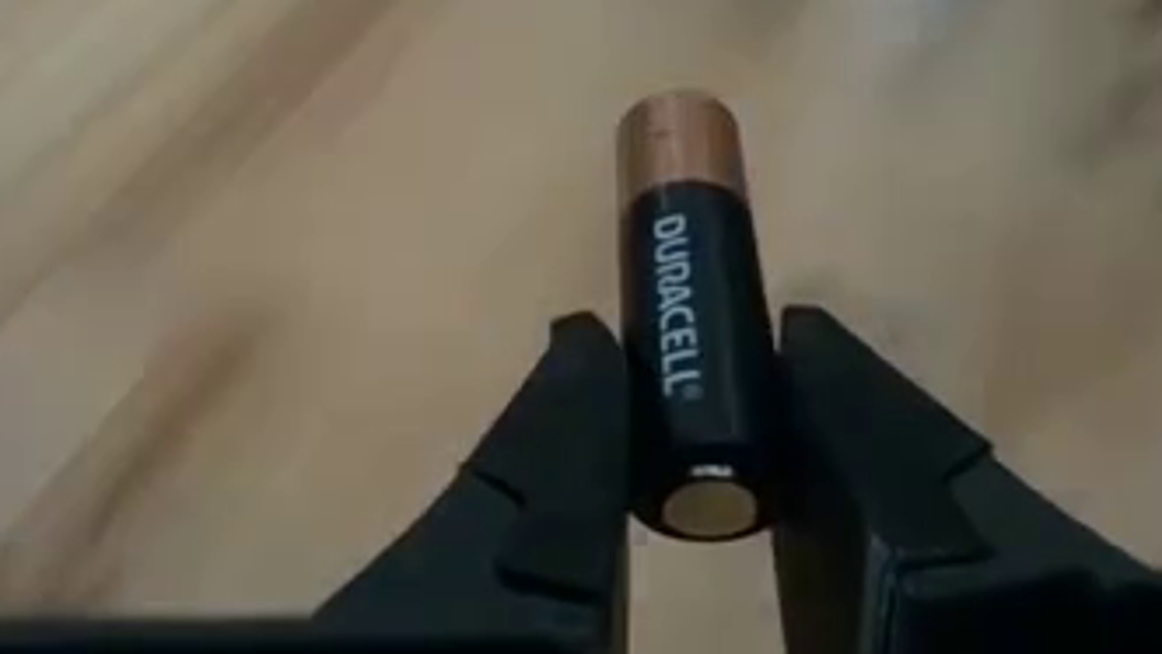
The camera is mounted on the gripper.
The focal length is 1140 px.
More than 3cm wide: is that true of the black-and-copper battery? No.
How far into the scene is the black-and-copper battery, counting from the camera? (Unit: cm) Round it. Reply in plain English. Maybe 10cm.
